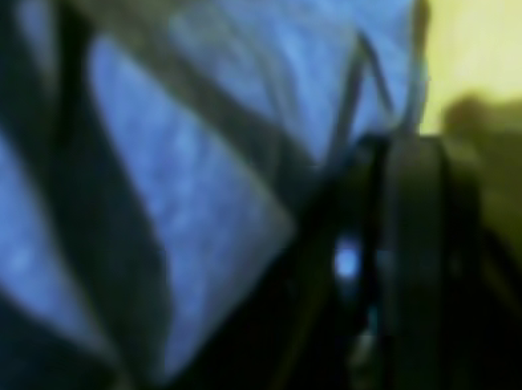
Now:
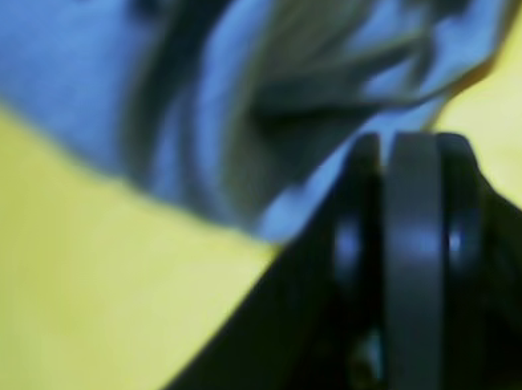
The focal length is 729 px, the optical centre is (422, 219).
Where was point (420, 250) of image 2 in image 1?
moved
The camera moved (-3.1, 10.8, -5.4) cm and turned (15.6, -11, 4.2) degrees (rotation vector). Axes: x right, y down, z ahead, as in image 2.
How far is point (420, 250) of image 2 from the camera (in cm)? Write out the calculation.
Match in image 1: it moved, so can't triangulate
Estimated depth ~ 9.0 cm
